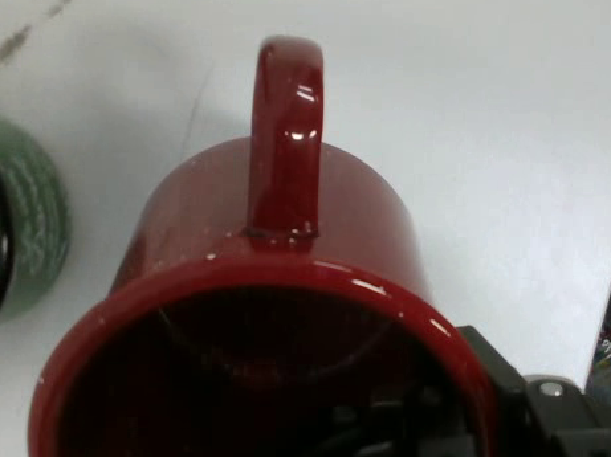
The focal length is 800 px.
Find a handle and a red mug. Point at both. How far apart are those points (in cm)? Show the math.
Handle: at (289, 68), depth ≈ 13.8 cm
Red mug: at (222, 359), depth ≈ 23.7 cm
Gap in the image plane ≈ 6.5 cm
Depth gap = 23.7 − 13.8 = 9.9 cm
Distance = √(gap in the image plane² + depth gap²) = √(6.5² + 9.9²) = 11.8 cm
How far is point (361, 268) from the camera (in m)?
0.139
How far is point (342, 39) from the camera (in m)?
0.293
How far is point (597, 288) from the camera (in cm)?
30.9
